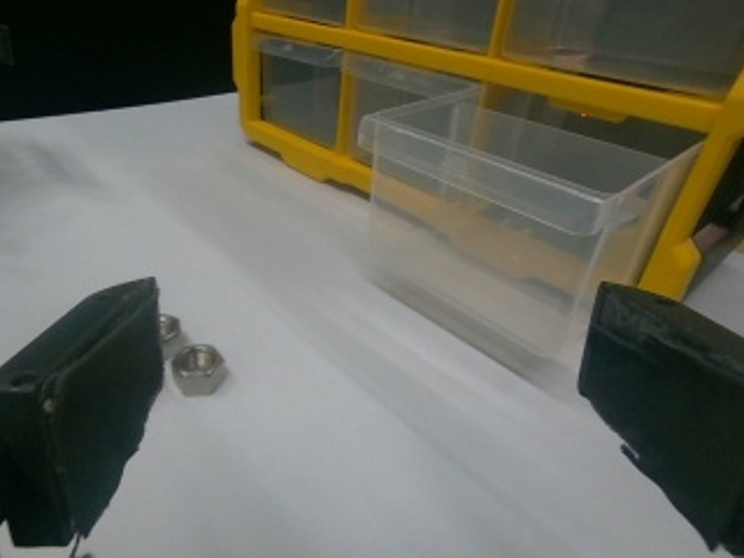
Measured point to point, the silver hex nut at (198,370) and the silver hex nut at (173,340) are 3.4 centimeters apart.
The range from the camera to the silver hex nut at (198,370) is 22.3 centimeters.
